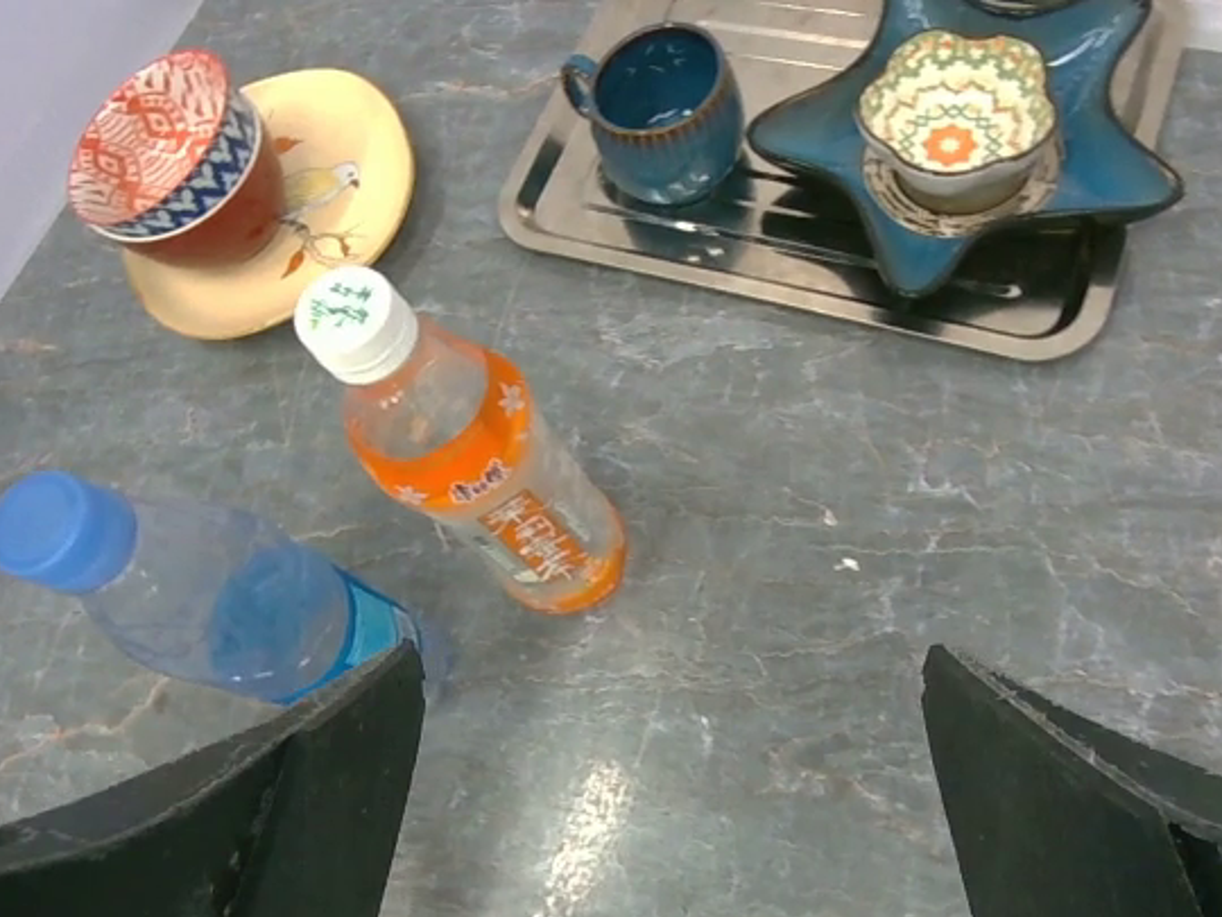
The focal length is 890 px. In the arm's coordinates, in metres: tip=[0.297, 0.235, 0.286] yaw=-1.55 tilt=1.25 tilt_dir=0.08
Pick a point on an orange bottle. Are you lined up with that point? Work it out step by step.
Orange bottle: pixel (449, 431)
Going straight down, the gripper lands at: (795, 813)
Error right in the image ~ -0.089 m
Error up in the image ~ 0.102 m
Image right, in the arm's axes = (cos(yaw), sin(yaw)) = (cos(-1.55), sin(-1.55)) = (0.021, -1.000)
Image up, in the arm's axes = (-sin(yaw), cos(yaw)) = (1.000, 0.021)
Move = error right * image right + error up * image up = -0.089 * (0.021, -1.000) + 0.102 * (1.000, 0.021) = (0.100, 0.091) m
New position = tip + move = (0.297, 0.235) + (0.100, 0.091) = (0.397, 0.326) m
Length of the move = sqrt(0.100**2 + 0.091**2) = 0.135 m
Lined up (within 0.02 m)? 0.135 >= 0.02, so no
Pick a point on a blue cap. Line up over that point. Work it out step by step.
Blue cap: pixel (62, 530)
Going straight down, the gripper lands at: (795, 813)
Error right in the image ~ -0.183 m
Error up in the image ~ 0.061 m
Image right, in the arm's axes = (cos(yaw), sin(yaw)) = (cos(-1.55), sin(-1.55)) = (0.021, -1.000)
Image up, in the arm's axes = (-sin(yaw), cos(yaw)) = (1.000, 0.021)
Move = error right * image right + error up * image up = -0.183 * (0.021, -1.000) + 0.061 * (1.000, 0.021) = (0.057, 0.184) m
New position = tip + move = (0.297, 0.235) + (0.057, 0.184) = (0.354, 0.419) m
Length of the move = sqrt(0.057**2 + 0.184**2) = 0.193 m
Lined up to begin with (within 0.02 m)? 0.193 >= 0.02, so no
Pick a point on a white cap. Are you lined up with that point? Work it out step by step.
White cap: pixel (358, 327)
Going straight down, the gripper lands at: (795, 813)
Error right in the image ~ -0.098 m
Error up in the image ~ 0.113 m
Image right, in the arm's axes = (cos(yaw), sin(yaw)) = (cos(-1.55), sin(-1.55)) = (0.021, -1.000)
Image up, in the arm's axes = (-sin(yaw), cos(yaw)) = (1.000, 0.021)
Move = error right * image right + error up * image up = -0.098 * (0.021, -1.000) + 0.113 * (1.000, 0.021) = (0.111, 0.100) m
New position = tip + move = (0.297, 0.235) + (0.111, 0.100) = (0.408, 0.335) m
Length of the move = sqrt(0.111**2 + 0.100**2) = 0.149 m
Lined up (within 0.02 m)? 0.149 >= 0.02, so no
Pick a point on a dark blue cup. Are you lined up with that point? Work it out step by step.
Dark blue cup: pixel (659, 103)
Going straight down, the gripper lands at: (795, 813)
Error right in the image ~ -0.051 m
Error up in the image ~ 0.384 m
Image right, in the arm's axes = (cos(yaw), sin(yaw)) = (cos(-1.55), sin(-1.55)) = (0.021, -1.000)
Image up, in the arm's axes = (-sin(yaw), cos(yaw)) = (1.000, 0.021)
Move = error right * image right + error up * image up = -0.051 * (0.021, -1.000) + 0.384 * (1.000, 0.021) = (0.383, 0.059) m
New position = tip + move = (0.297, 0.235) + (0.383, 0.059) = (0.680, 0.294) m
Length of the move = sqrt(0.383**2 + 0.059**2) = 0.388 m
Lined up (within 0.02 m)? 0.388 >= 0.02, so no
